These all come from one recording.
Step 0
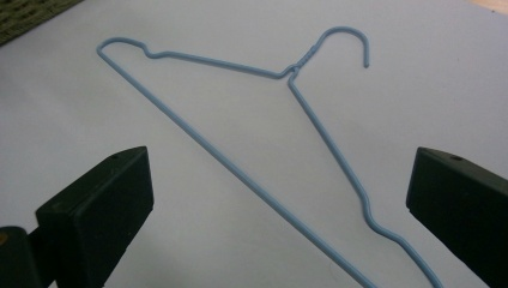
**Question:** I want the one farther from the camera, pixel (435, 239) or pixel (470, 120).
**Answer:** pixel (470, 120)

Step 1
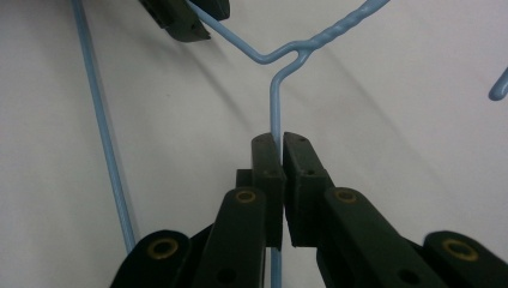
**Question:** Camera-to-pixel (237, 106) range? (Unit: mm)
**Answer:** 163

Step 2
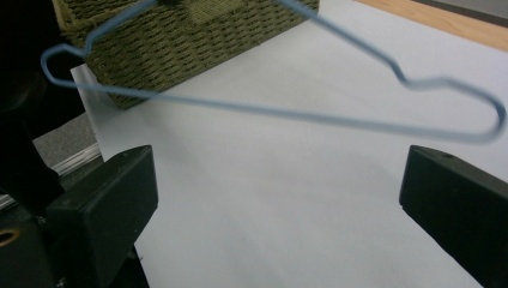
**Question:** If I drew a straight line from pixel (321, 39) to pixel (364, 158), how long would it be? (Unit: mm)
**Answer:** 238

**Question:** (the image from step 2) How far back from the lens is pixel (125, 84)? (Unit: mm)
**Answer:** 356

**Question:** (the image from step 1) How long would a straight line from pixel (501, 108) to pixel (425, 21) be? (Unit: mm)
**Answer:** 79

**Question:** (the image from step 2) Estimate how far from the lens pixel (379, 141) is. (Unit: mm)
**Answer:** 286

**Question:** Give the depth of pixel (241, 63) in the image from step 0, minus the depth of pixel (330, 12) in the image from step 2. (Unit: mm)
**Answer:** -198

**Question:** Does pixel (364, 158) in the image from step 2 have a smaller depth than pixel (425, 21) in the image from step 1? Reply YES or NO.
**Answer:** NO

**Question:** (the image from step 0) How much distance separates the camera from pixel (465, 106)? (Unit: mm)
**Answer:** 226

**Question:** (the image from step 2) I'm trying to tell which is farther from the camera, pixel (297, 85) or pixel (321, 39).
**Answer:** pixel (321, 39)

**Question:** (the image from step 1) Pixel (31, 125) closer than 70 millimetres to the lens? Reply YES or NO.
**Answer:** NO

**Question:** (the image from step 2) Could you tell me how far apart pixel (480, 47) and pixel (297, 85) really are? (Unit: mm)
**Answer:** 257

